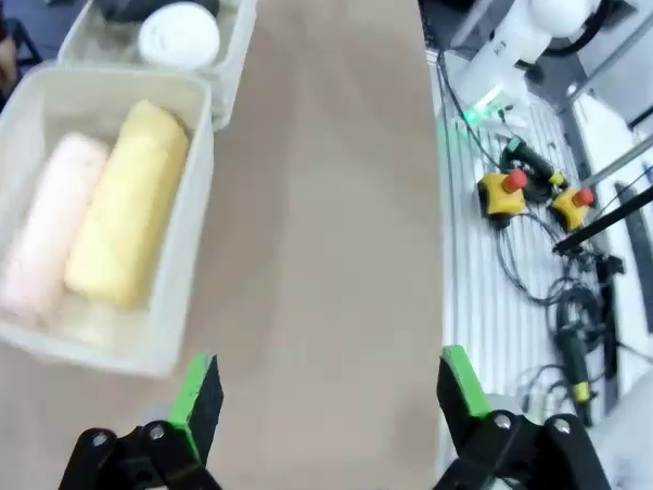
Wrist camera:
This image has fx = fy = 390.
pixel x=469, y=201 distance to camera (metres) = 0.754
Euclidean pixel x=187, y=309–pixel x=68, y=24 (metres) = 1.783
pixel x=42, y=427 depth value (metres) = 0.307
